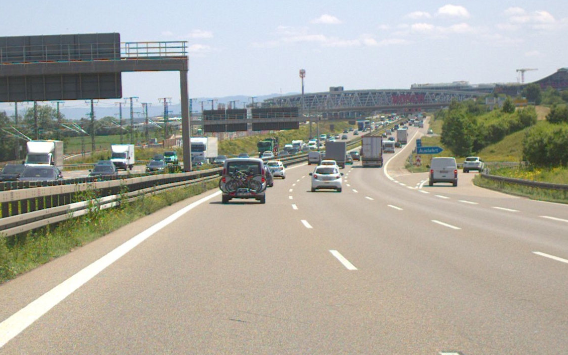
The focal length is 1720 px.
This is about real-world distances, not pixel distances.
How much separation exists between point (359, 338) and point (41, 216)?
14.9 m

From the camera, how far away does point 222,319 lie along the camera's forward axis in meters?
17.7

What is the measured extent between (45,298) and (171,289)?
2.18m

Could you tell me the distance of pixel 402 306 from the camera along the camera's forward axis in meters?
19.7

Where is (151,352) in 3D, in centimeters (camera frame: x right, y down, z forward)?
(-112, 147, 1453)

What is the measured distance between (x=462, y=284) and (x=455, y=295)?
91.2 inches

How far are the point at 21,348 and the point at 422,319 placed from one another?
5081 mm

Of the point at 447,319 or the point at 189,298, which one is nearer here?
the point at 447,319

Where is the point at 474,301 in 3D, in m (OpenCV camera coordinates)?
(2.27, 1.47, 20.59)

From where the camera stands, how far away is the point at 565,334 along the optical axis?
54.6 feet

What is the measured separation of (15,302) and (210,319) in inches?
117

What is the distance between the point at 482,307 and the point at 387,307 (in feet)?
3.60

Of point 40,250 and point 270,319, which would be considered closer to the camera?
point 270,319

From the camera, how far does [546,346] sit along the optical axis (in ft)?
50.5

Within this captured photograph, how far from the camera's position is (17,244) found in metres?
28.5

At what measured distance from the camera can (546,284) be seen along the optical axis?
2360 centimetres

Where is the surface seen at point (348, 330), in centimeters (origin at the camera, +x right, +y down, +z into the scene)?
(63, 148, 1677)

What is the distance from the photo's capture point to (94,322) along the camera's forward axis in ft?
56.3

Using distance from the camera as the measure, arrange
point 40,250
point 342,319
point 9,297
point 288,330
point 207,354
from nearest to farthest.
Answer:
point 207,354
point 288,330
point 342,319
point 9,297
point 40,250

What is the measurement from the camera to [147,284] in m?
22.9

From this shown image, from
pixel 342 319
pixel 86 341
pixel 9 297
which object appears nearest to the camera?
pixel 86 341

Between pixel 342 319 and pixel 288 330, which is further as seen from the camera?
pixel 342 319

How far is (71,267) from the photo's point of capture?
26.2 m
